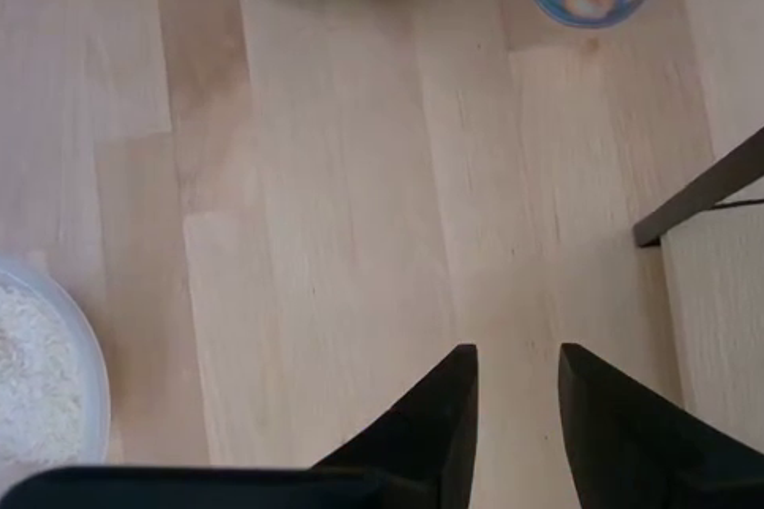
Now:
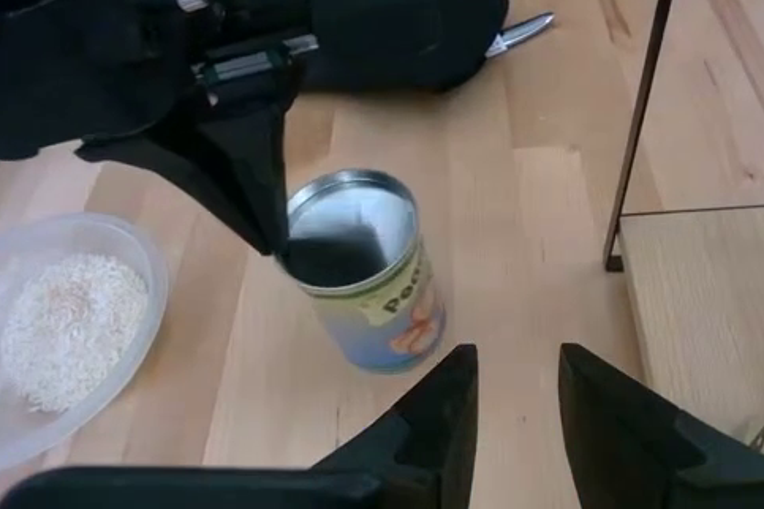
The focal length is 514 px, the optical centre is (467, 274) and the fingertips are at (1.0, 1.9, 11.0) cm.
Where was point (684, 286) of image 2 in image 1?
[743, 323]
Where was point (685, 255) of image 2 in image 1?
[748, 271]
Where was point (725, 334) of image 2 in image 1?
out of view
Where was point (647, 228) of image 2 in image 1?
[702, 233]
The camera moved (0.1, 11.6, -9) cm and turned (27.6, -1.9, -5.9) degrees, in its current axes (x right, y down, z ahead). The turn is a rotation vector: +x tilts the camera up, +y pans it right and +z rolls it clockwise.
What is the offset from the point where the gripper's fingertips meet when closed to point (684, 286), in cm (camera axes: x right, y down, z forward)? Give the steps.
Match in image 1: (743, 323)
Lens distortion: small
With the camera's turn undone = (743, 323) rotated by (-27.6, 1.9, 5.9) degrees = (803, 652)
Disparity in y = 652 - 286 = 366 px
Pixels from centre = 652 - 274 = 378 px
Depth = (focal length × move down - pixels from centre × move ahead) / disparity = (514 × 11.6 - 378 × (-9)) / 366 = (5962.4 - (-3402)) / 366 = 9364.4 / 366 = 25.6 cm
Right of the camera = (x - centre x) × depth / focal length = (684 - 467) × 25.6 / 514 = 10.8 cm
Down from the camera = (y - centre y) × depth / focal length = (286 - 274) × 25.6 / 514 = 0.6 cm
Offset = (right, down, depth) - fingertips = (10.8, 0.6, 25.6) - (1.0, 1.9, 11.0) = (9.8, -1.3, 14.6) cm
Between the fingers? no
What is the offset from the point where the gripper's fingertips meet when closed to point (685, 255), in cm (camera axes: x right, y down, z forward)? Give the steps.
Match in image 1: (748, 271)
Lens distortion: small
With the camera's turn undone = (748, 271) rotated by (-27.6, 1.9, 5.9) degrees = (798, 579)
Disparity in y = 579 - 255 = 324 px
Pixels from centre = 579 - 274 = 305 px
Depth = (focal length × move down - pixels from centre × move ahead) / disparity = (514 × 11.6 - 305 × (-9)) / 324 = (5962.4 - (-2745)) / 324 = 8707.4 / 324 = 26.9 cm
Right of the camera = (x - centre x) × depth / focal length = (685 - 467) × 26.9 / 514 = 11.4 cm
Down from the camera = (y - centre y) × depth / focal length = (255 - 274) × 26.9 / 514 = -1.0 cm
Offset = (right, down, depth) - fingertips = (11.4, -1.0, 26.9) - (1.0, 1.9, 11.0) = (10.4, -2.9, 15.9) cm
Between the fingers? no
